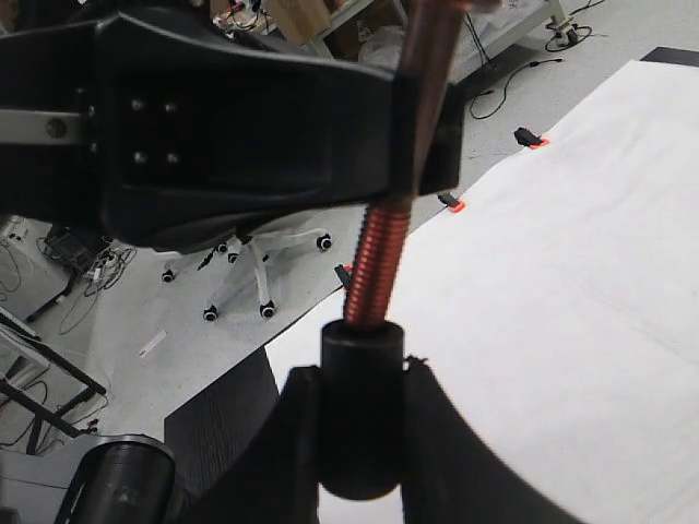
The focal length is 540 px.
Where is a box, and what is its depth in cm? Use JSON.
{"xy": [301, 21], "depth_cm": 217.8}
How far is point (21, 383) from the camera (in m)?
2.950
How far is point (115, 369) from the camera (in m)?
2.605
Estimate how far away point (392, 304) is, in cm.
61.8
